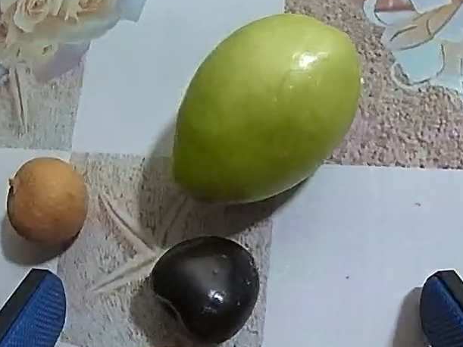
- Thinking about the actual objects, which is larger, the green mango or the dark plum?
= green mango
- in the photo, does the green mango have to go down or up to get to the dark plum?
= down
